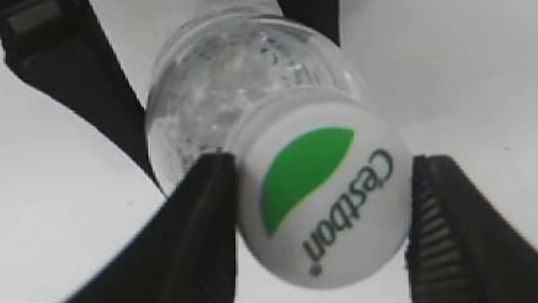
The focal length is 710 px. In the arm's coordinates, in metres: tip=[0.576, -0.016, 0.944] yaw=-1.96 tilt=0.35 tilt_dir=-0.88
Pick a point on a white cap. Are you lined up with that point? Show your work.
White cap: pixel (323, 207)
Spot straight below the gripper: (326, 211)
Error right in the image ≈ -0.002 m
Error up in the image ≈ 0.005 m
Image right, in the arm's axes = (cos(yaw), sin(yaw)) = (cos(-1.96), sin(-1.96)) = (-0.379, -0.925)
Image up, in the arm's axes = (-sin(yaw), cos(yaw)) = (0.925, -0.379)
Move = error right × image right + error up × image up = -0.002 × (-0.379, -0.925) + 0.005 × (0.925, -0.379) = (0.005, 0.000) m
Target = tip + move = (0.576, -0.016) + (0.005, 0.000) = (0.581, -0.016) m
Distance to move = √(0.005² + 0.000²) = 0.005 m
Lined up (within 0.02 m)? 0.005 < 0.02, so yes
